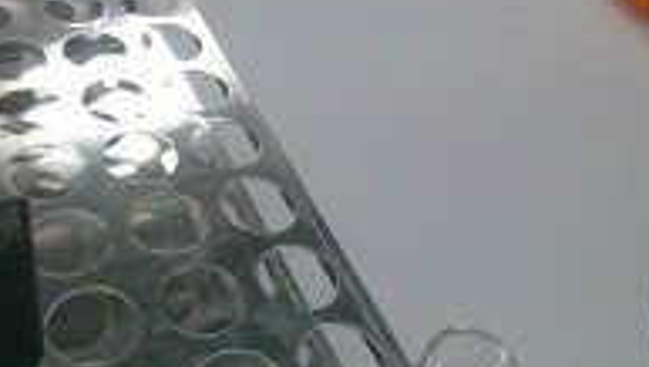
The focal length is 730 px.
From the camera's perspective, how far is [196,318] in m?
0.153

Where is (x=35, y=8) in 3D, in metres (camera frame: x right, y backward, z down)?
(-0.089, -0.222, -0.054)

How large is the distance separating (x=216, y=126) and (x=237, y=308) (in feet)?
0.199

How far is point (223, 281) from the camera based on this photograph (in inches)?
6.37

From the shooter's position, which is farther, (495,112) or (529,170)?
(495,112)

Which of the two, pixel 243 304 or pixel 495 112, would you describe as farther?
pixel 495 112

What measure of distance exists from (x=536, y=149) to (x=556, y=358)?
0.116 meters

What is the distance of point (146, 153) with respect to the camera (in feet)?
0.610

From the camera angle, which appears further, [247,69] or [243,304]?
[247,69]

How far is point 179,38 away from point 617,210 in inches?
8.10

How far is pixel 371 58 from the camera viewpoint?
373mm

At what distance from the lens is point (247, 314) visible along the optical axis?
0.157m

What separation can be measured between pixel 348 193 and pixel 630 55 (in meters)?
0.217

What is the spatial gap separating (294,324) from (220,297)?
17mm

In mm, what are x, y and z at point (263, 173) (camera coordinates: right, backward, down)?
(-16, -190, -2)

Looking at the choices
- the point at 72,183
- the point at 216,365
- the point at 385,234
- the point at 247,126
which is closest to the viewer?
the point at 216,365

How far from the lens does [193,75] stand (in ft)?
0.700

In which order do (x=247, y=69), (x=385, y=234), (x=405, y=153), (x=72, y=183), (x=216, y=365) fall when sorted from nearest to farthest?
(x=216, y=365) → (x=72, y=183) → (x=385, y=234) → (x=405, y=153) → (x=247, y=69)

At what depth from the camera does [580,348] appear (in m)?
0.266

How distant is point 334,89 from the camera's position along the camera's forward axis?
348 millimetres

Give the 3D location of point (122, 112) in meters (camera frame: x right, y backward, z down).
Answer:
(-0.055, -0.195, -0.019)

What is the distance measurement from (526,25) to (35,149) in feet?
1.050

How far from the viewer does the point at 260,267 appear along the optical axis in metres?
0.167
